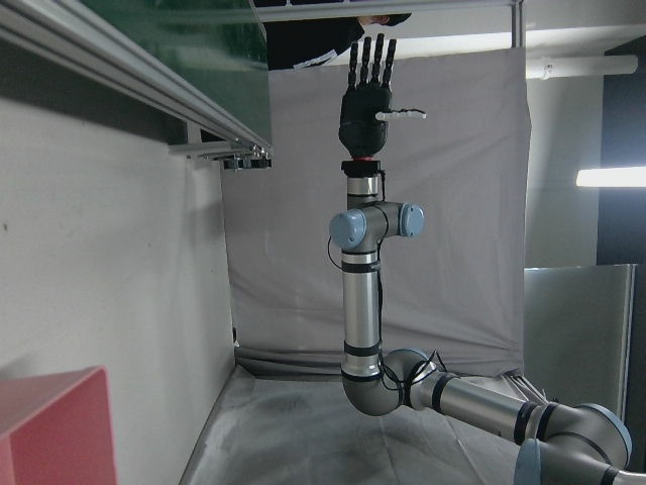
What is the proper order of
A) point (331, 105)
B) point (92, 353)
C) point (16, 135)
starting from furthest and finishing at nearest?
point (331, 105) > point (92, 353) > point (16, 135)

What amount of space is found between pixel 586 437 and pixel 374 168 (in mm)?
587

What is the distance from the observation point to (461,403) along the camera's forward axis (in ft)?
2.965

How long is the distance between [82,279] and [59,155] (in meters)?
0.168

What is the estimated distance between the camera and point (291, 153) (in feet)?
4.659

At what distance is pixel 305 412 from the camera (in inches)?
45.03

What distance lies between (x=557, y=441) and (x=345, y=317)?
42.0cm

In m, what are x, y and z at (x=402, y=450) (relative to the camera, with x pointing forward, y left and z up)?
(0.981, -0.164, -0.438)

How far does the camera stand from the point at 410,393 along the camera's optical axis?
966 mm

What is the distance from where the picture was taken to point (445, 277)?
148.2 cm

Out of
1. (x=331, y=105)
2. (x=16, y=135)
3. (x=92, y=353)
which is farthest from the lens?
(x=331, y=105)

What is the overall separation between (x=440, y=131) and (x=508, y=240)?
40.6 cm

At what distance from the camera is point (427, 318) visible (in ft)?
4.786

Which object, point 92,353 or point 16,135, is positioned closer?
point 16,135

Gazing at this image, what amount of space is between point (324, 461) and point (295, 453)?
6.7 centimetres

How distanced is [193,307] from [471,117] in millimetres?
952

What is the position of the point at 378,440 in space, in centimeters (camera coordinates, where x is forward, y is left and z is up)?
(102.2, -11.7, -43.4)

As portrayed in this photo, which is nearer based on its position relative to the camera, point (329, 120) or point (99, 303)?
point (99, 303)

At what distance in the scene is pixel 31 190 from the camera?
511mm

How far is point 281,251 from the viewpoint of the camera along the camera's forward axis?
1.501 metres

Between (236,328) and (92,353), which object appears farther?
(236,328)

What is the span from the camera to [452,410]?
91.7cm

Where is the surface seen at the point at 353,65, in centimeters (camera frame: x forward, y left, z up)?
(95.5, -6.0, 36.3)
